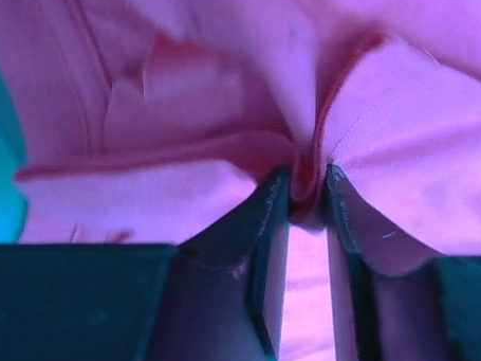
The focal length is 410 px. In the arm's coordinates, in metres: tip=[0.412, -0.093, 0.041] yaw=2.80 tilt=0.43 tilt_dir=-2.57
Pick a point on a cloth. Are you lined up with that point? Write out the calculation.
Cloth: at (198, 29)
Going straight down, the gripper lands at: (306, 175)
Offset right in the picture ≈ -0.030 m
Offset up in the picture ≈ 0.054 m
Picture right, in the arm's axes = (cos(yaw), sin(yaw)) = (cos(2.80), sin(2.80)) = (-0.942, 0.335)
Picture up, in the arm's axes = (-sin(yaw), cos(yaw)) = (-0.335, -0.942)
Move = offset right * picture right + offset up * picture up = -0.030 * (-0.942, 0.335) + 0.054 * (-0.335, -0.942) = (0.010, -0.061) m
New position = tip + move = (0.412, -0.093) + (0.010, -0.061) = (0.422, -0.154) m
Distance to move = sqrt(0.010^2 + (-0.061)^2) = 0.062 m
Lined up (within 0.02 m)? 0.062 >= 0.02, so no
